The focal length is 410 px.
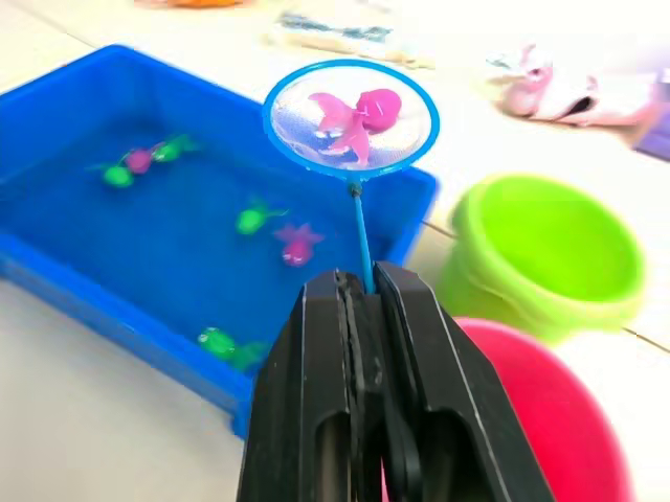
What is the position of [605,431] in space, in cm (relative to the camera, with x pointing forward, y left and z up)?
(18.6, -12.5, -8.4)

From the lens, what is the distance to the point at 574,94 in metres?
0.526

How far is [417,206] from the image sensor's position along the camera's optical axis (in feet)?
0.953

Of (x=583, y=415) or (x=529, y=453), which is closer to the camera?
(x=529, y=453)

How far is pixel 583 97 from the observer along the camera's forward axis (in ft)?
1.729

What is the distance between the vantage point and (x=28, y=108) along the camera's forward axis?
0.280 metres

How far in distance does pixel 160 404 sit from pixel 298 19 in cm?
57.6

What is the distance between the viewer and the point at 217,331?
0.262 meters

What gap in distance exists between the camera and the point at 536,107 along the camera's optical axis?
1.723ft

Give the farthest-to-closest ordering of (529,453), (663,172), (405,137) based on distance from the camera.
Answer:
(663,172) > (405,137) > (529,453)

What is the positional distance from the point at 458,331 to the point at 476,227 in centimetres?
18.6

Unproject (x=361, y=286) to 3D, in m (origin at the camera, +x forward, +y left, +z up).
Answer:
(0.081, -0.005, -0.007)

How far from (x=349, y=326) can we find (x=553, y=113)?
568 millimetres

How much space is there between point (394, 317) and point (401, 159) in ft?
0.371

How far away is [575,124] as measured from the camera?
0.542 m

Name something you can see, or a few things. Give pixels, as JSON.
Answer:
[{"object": "net", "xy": [352, 118]}]

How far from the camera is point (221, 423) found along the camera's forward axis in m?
0.237
